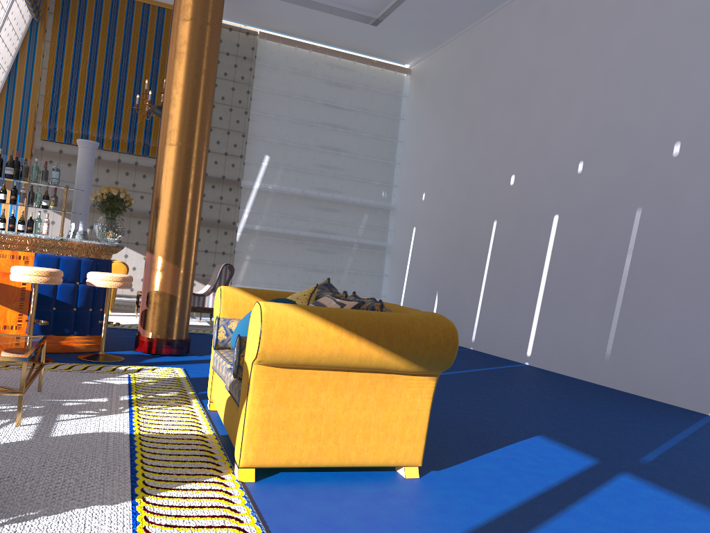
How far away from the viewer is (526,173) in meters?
9.33

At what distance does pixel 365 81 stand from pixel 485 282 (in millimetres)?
5810

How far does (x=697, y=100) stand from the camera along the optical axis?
6.60 meters

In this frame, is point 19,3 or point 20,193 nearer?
point 20,193

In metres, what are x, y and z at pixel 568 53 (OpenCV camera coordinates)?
(2.83, -3.09, 8.69)

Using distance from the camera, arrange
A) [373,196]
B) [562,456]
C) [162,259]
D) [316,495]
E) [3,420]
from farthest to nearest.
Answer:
[373,196]
[162,259]
[562,456]
[3,420]
[316,495]

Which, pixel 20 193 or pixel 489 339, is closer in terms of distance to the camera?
pixel 20 193

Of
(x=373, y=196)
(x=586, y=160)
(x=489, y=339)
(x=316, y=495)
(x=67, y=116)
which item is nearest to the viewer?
(x=316, y=495)

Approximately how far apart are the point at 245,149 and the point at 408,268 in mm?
4192

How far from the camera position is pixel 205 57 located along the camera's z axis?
245 inches

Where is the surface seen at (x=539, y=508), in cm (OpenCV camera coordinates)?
(80, 110, 289)

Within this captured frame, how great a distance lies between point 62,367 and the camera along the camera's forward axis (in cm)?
499

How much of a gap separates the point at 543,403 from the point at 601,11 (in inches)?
215

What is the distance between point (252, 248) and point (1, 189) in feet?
21.1

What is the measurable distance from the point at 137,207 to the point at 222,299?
8.69m

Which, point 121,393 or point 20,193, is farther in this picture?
point 20,193

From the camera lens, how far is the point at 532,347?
8780mm

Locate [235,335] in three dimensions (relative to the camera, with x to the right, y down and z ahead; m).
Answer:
(-0.76, 0.36, 3.54)

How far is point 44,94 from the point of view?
37.0ft

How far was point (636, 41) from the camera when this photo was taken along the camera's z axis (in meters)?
7.52

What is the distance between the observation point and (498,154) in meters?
10.1

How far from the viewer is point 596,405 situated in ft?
19.5

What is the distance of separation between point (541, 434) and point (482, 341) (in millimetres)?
5585
